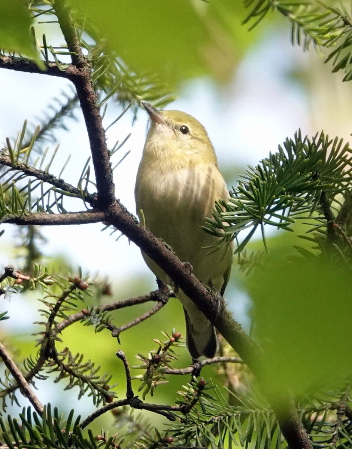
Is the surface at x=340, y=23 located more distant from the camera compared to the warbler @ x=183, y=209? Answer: no
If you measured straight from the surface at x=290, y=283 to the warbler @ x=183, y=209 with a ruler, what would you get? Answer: 180 mm
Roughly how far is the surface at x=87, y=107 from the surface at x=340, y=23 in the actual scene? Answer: 86 mm
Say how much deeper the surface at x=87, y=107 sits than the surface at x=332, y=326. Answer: 68 mm
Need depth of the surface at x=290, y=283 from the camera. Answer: 152 mm
